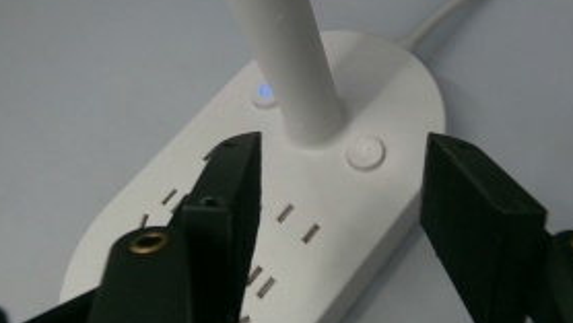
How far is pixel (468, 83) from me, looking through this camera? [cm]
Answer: 20.6 cm.
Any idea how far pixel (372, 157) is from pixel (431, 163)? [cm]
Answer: 7.1 cm.
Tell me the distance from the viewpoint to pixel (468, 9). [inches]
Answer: 8.9 in.
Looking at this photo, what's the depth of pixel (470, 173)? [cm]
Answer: 8.1 cm.
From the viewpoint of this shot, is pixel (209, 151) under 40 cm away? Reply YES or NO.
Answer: YES.
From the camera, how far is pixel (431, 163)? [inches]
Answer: 3.8 in.
